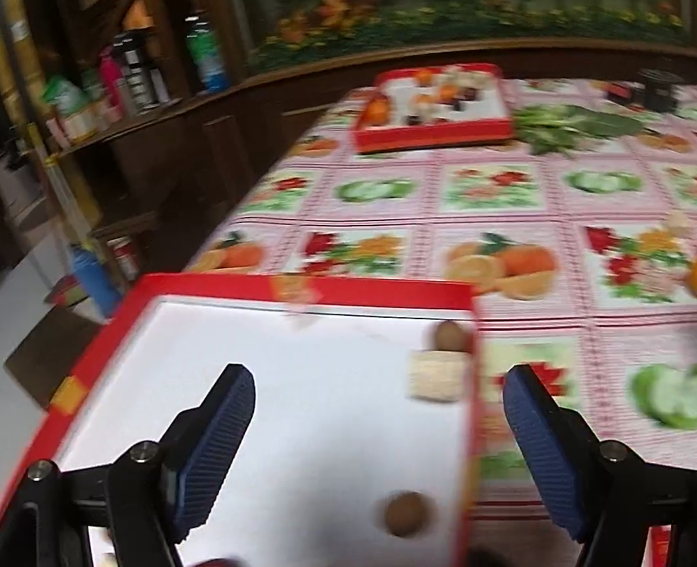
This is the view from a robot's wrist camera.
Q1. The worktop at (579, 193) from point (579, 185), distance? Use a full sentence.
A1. The direct distance between the worktop at (579, 193) and point (579, 185) works out to 15 mm.

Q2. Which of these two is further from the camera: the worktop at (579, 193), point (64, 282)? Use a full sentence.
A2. For the worktop at (579, 193) versus point (64, 282), the deeper object is point (64, 282).

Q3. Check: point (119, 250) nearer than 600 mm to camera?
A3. no

